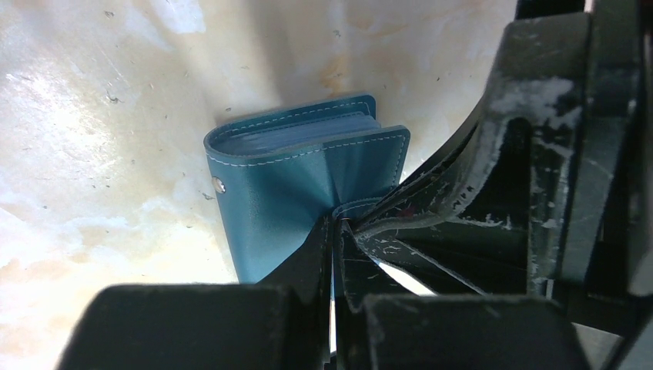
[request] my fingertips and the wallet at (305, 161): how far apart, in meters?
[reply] Around 0.040 meters, I'd say.
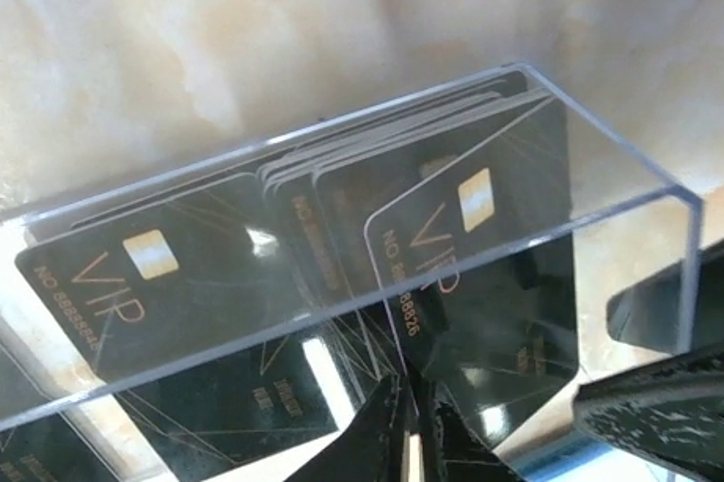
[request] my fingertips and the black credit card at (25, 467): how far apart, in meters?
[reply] Around 0.108 meters, I'd say.
